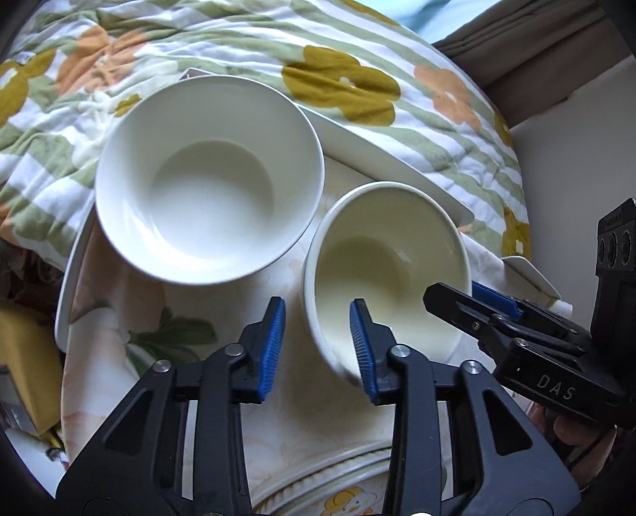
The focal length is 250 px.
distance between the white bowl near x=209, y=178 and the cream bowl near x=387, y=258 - 12.9 cm.
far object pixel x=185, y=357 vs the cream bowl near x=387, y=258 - The cream bowl near x=387, y=258.
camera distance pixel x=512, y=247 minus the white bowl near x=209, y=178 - 43.9 cm.
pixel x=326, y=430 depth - 14.0 cm.
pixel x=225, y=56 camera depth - 34.2 cm.
